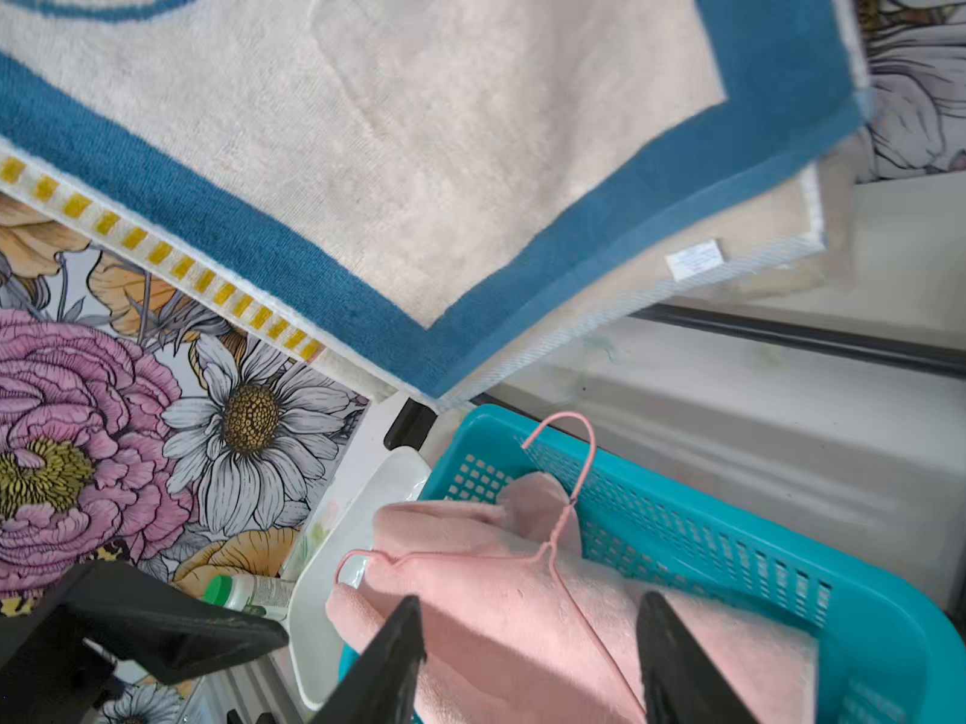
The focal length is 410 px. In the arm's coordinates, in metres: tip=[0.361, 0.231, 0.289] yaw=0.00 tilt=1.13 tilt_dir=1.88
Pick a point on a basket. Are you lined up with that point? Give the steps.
Basket: pixel (895, 672)
Going straight down, the gripper lands at: (732, 646)
Offset right in the image ≈ 0.079 m
Offset up in the image ≈ -0.011 m
Image right, in the arm's axes = (cos(yaw), sin(yaw)) = (cos(0.00), sin(0.00)) = (1.000, 0.000)
Image up, in the arm's axes = (-sin(yaw), cos(yaw)) = (0.000, 1.000)
Move = offset right * image right + offset up * image up = 0.079 * (1.000, 0.000) + (-0.011) * (0.000, 1.000) = (0.079, -0.011) m
Target = tip + move = (0.361, 0.231) + (0.079, -0.011) = (0.440, 0.220) m
Length of the move = sqrt(0.079^2 + (-0.011)^2) = 0.080 m
Lined up (within 0.02 m)? 0.080 >= 0.02, so no
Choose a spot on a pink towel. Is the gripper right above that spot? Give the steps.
Pink towel: pixel (517, 665)
Going straight down, the gripper lands at: (732, 646)
Offset right in the image ≈ -0.152 m
Offset up in the image ≈ -0.011 m
Image right, in the arm's axes = (cos(yaw), sin(yaw)) = (cos(0.00), sin(0.00)) = (1.000, 0.000)
Image up, in the arm's axes = (-sin(yaw), cos(yaw)) = (0.000, 1.000)
Move = offset right * image right + offset up * image up = -0.152 * (1.000, 0.000) + (-0.011) * (0.000, 1.000) = (-0.152, -0.011) m
Target = tip + move = (0.361, 0.231) + (-0.152, -0.011) = (0.209, 0.220) m
Length of the move = sqrt((-0.152)^2 + (-0.011)^2) = 0.152 m
Lined up (within 0.02 m)? 0.152 >= 0.02, so no
